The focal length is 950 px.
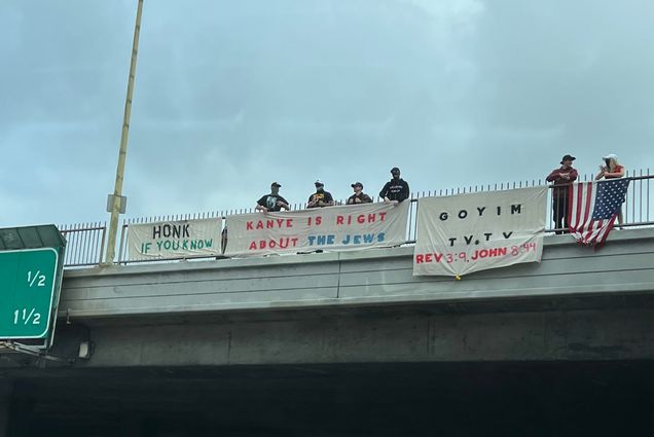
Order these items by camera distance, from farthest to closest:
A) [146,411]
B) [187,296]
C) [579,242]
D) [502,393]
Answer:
[146,411] > [502,393] > [187,296] > [579,242]

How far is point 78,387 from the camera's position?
79.2 feet

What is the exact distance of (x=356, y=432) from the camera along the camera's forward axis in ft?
87.8

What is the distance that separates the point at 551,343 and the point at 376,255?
10.2ft

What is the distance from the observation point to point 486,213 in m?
15.1

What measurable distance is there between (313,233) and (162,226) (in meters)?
3.60

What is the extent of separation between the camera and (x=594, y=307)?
14352 millimetres

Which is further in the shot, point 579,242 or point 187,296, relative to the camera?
point 187,296

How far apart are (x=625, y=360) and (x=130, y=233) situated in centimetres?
1002

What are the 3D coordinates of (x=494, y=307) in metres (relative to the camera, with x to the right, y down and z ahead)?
(2.63, 1.41, 14.95)

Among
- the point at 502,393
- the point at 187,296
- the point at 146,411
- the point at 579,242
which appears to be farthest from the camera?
the point at 146,411

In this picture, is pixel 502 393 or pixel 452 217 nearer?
pixel 452 217

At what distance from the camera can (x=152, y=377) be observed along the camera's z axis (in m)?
21.0

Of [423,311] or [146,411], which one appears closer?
[423,311]

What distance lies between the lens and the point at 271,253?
1723cm

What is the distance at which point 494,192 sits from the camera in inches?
599

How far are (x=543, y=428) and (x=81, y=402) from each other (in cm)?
1289

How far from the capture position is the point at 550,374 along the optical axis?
18.1 metres

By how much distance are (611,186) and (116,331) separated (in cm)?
996

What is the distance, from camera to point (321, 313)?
53.5ft

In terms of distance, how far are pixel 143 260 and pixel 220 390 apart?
6.14m

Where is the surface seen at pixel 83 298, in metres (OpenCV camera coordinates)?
(-4.73, 1.56, 18.48)

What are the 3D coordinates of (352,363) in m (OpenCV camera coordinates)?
(0.43, 2.50, 16.38)
